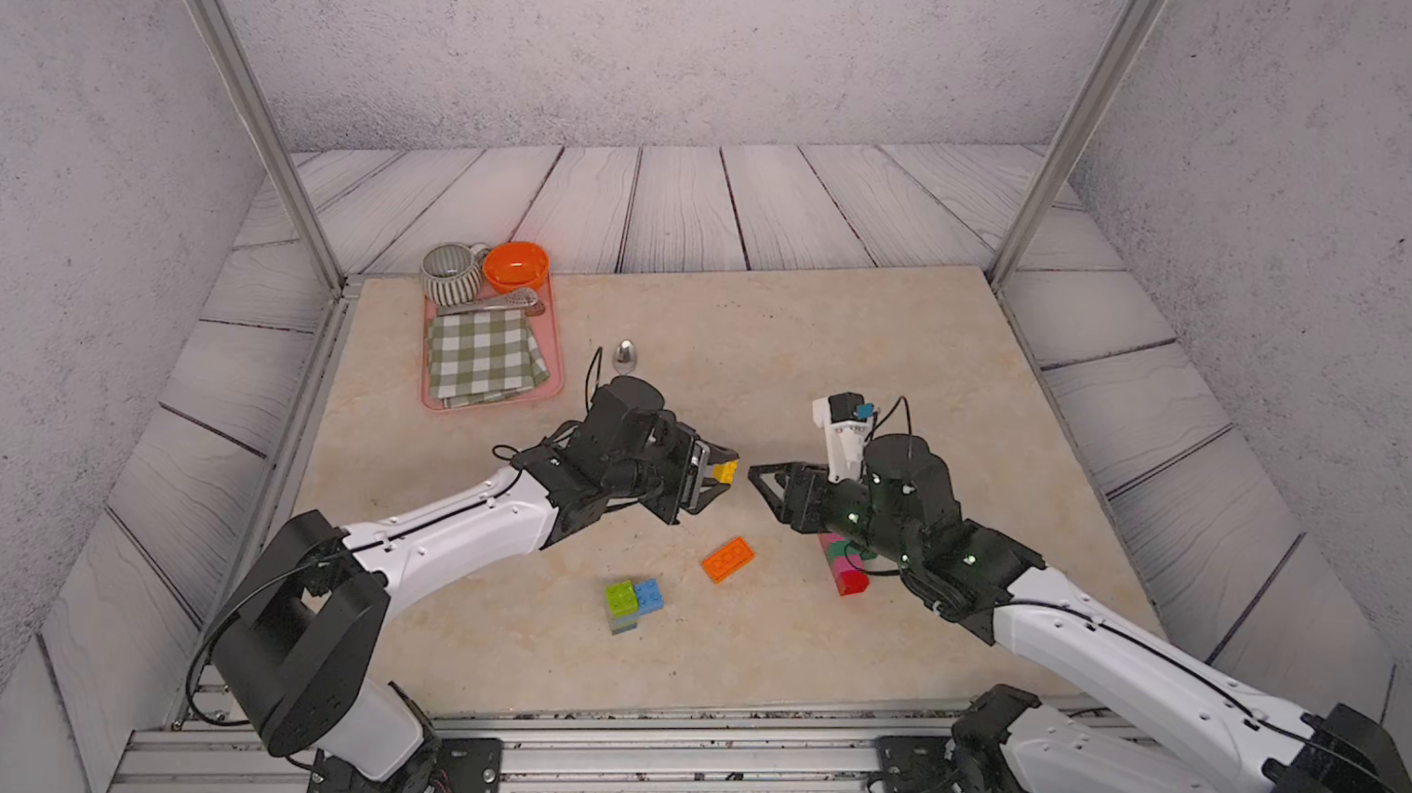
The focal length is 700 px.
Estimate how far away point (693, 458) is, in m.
0.74
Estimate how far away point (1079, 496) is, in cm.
96.4
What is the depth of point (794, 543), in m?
0.92
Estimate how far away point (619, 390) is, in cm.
66.1
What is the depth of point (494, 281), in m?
1.18
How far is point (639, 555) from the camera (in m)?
0.91
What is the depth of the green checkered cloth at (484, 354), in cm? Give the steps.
Real size ≈ 18.1 cm
Edges: (427, 365), (540, 343)
Size in pixels = √((540 − 427)² + (365 − 343)²) = 115 px
Depth = focal length × real size / size in pixels = 700 × 18.1 / 115 = 110.2 cm
